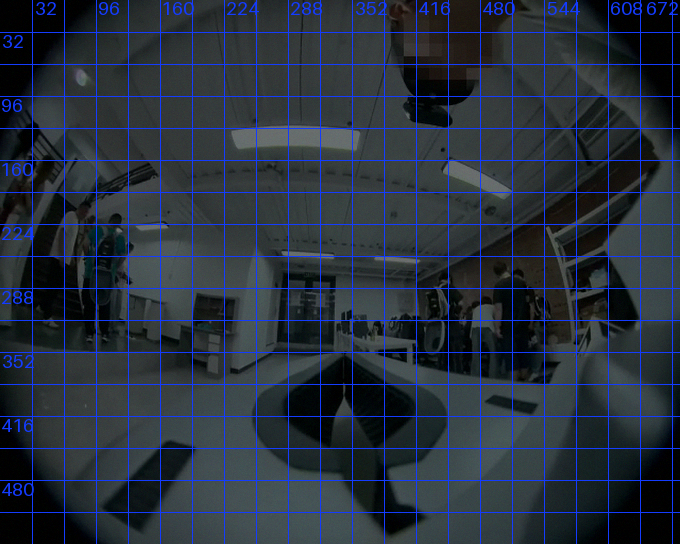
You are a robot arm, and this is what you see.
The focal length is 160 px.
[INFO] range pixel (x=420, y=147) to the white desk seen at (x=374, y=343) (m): 2.43
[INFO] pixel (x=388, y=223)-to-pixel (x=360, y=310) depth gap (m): 1.81
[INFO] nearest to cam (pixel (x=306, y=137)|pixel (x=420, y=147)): pixel (x=306, y=137)
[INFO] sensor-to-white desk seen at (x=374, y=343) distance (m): 1.77
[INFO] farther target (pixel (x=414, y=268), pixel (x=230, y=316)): pixel (x=414, y=268)
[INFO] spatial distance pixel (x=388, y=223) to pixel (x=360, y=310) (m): 2.86
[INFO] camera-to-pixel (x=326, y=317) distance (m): 5.05
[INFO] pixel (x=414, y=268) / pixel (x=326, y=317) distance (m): 3.20
